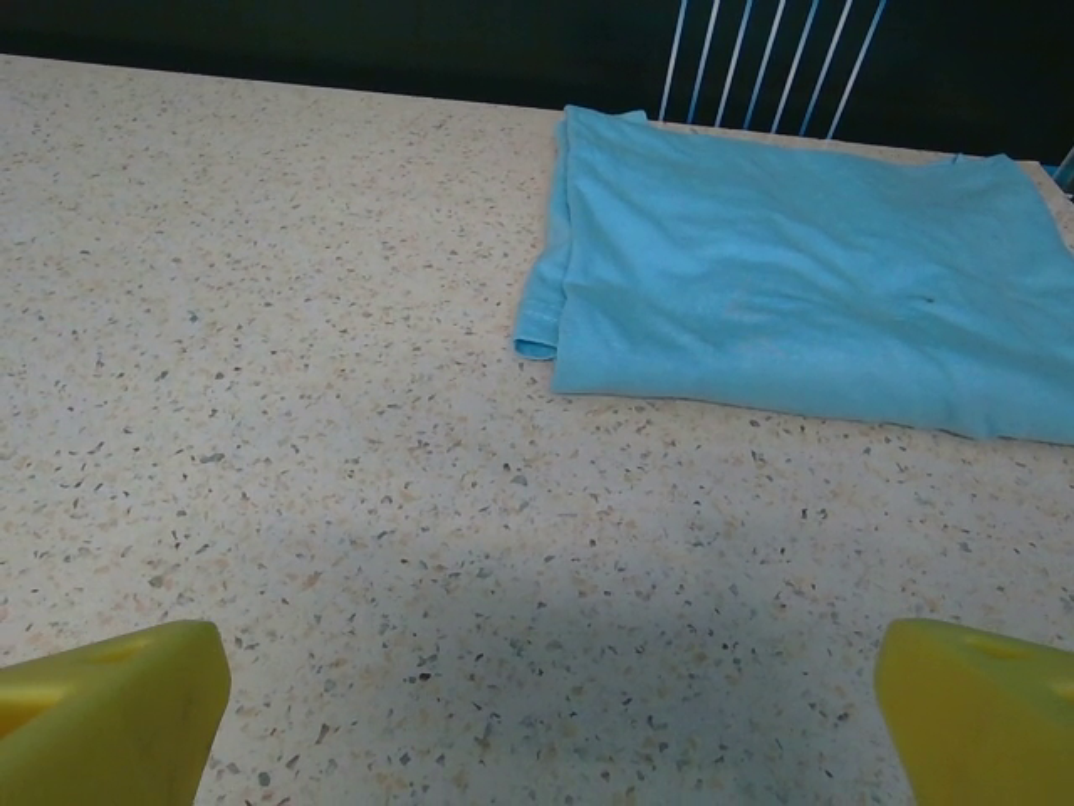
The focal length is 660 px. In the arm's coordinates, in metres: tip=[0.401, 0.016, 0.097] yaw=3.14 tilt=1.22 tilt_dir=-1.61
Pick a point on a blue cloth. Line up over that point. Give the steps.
Blue cloth: pixel (823, 284)
Where the gripper would land: (519, 802)
Error right in the picture ≈ 0.118 m
Error up in the picture ≈ 0.179 m
Picture right, in the arm's axes = (cos(yaw), sin(yaw)) = (cos(3.14), sin(3.14)) = (-1.000, 0.002)
Picture up, in the arm's axes = (-sin(yaw), cos(yaw)) = (-0.002, -1.000)
Move = error right · picture right + error up · picture up = 0.118 · (-1.000, 0.002) + 0.179 · (-0.002, -1.000) = (-0.118, -0.179) m
New position = tip + move = (0.401, 0.016) + (-0.118, -0.179) = (0.283, -0.163) m
Length of the move = √((-0.118)² + (-0.179)²) = 0.214 m
Lined up already (within 0.02 m)? 0.214 ≥ 0.02, so no
